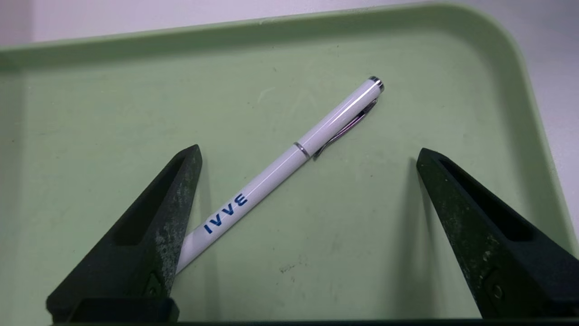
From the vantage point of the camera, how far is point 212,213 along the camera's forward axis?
0.12 metres

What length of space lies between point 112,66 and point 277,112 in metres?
0.08

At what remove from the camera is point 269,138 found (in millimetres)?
131

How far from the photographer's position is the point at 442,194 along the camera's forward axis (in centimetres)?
10.2

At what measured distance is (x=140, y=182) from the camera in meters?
0.13

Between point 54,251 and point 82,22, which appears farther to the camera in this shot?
point 82,22

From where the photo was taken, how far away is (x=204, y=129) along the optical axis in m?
0.13

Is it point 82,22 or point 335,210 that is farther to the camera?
point 82,22

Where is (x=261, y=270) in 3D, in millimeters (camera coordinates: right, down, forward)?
(-12, 44, 121)

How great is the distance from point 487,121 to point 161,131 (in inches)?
5.87

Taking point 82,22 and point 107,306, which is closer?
point 107,306

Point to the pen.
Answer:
(290, 170)

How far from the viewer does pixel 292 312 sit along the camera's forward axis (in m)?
0.12

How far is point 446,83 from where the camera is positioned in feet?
0.45

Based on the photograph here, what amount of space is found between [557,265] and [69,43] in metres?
0.19

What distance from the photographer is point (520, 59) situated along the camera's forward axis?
0.426ft

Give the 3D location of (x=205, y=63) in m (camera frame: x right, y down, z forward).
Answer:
(-0.040, -0.048, 0.138)

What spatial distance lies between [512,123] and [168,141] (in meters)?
0.16
